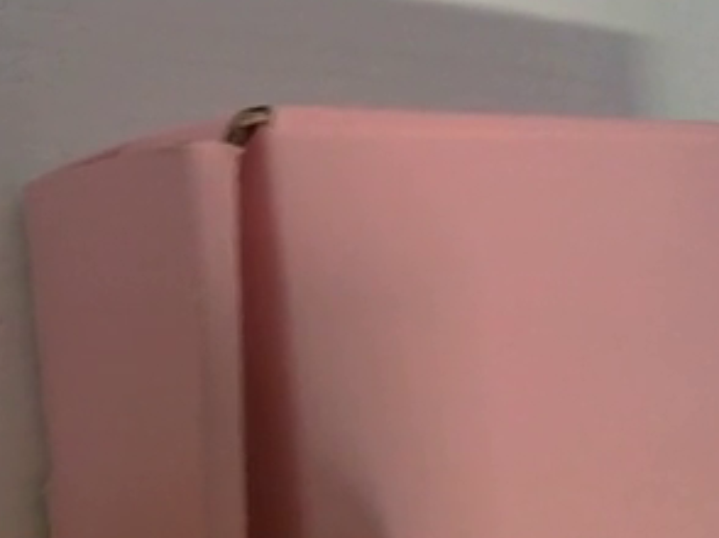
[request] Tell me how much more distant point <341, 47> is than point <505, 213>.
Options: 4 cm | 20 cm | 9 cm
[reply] 4 cm
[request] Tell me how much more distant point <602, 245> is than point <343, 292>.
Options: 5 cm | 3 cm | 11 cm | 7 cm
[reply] 3 cm
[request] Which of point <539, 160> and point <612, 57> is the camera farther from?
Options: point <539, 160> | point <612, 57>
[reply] point <612, 57>
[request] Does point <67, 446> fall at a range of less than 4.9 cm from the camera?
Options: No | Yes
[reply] No
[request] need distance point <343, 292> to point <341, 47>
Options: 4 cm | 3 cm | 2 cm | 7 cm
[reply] 7 cm
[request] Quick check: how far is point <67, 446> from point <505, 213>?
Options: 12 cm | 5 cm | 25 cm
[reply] 5 cm
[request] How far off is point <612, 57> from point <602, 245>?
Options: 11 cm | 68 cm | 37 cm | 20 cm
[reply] 11 cm
